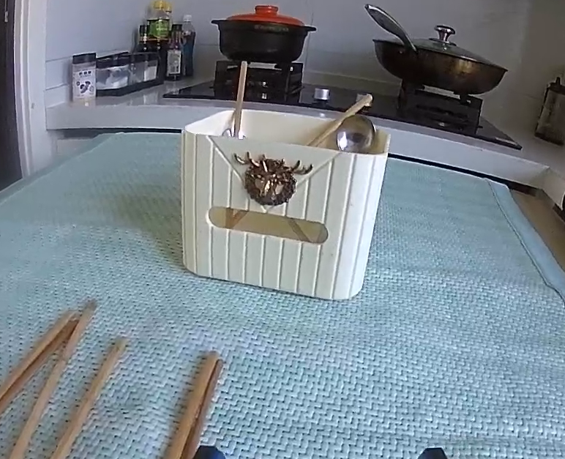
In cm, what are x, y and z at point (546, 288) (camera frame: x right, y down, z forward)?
(27.2, 4.9, 40.8)

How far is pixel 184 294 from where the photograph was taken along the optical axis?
0.36m

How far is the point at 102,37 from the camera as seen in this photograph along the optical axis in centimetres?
103.9

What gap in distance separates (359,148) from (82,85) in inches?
30.14

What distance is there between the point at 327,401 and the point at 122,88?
3.148 feet

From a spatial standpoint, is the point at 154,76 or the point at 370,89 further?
the point at 370,89

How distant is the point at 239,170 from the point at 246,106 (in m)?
0.56

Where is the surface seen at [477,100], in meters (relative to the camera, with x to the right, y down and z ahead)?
(0.436, -0.319, 0.950)

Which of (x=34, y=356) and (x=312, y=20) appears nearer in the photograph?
(x=34, y=356)

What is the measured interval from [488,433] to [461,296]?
0.533 feet

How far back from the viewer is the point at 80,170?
2.141 feet

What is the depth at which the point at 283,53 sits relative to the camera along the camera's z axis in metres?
1.03

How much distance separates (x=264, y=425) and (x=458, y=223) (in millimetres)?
423

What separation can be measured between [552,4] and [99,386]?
4.810 ft

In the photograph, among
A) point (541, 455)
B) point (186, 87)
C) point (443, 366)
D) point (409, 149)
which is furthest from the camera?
point (186, 87)

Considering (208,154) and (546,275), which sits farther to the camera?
(546,275)

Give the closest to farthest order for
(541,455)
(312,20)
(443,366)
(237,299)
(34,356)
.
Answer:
(541,455)
(34,356)
(443,366)
(237,299)
(312,20)

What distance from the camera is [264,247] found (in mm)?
360

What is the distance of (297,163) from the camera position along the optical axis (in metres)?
0.32

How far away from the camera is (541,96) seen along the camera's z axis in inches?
46.59

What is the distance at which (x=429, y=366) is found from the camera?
0.982 ft

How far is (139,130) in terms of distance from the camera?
875 millimetres

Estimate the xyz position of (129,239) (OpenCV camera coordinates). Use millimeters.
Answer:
(-154, 5, 439)
